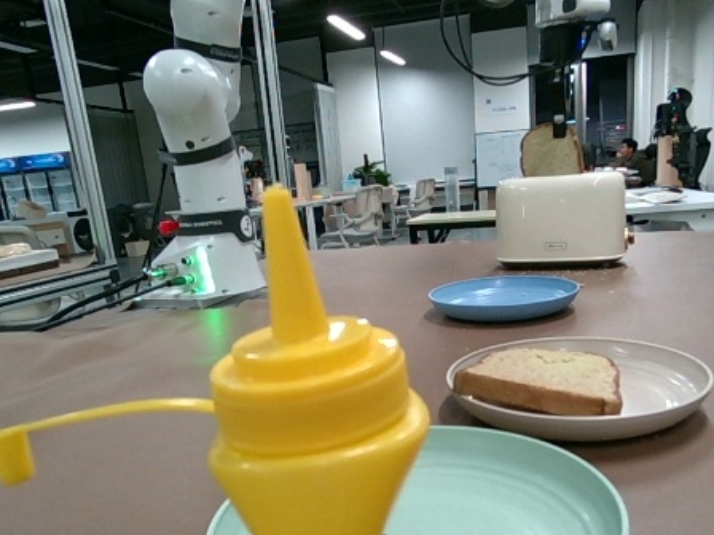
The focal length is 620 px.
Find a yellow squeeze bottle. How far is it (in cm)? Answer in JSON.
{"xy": [322, 421], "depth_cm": 10.8}
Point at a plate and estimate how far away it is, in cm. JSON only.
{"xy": [507, 527], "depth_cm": 31.4}
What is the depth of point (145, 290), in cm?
103.6
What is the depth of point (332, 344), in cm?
11.4
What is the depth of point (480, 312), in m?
0.751
